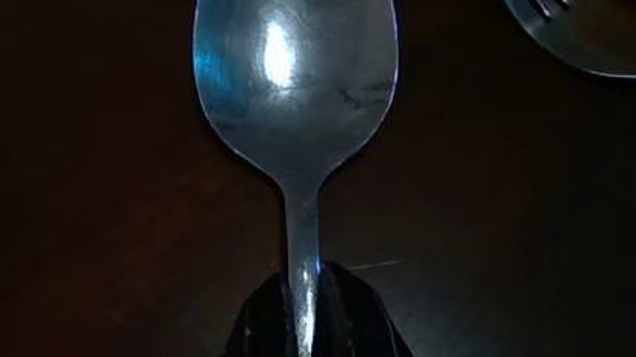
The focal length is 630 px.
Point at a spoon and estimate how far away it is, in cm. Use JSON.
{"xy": [294, 28], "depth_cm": 11.8}
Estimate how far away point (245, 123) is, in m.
0.12
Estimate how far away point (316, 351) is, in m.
0.09
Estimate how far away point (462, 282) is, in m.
0.11
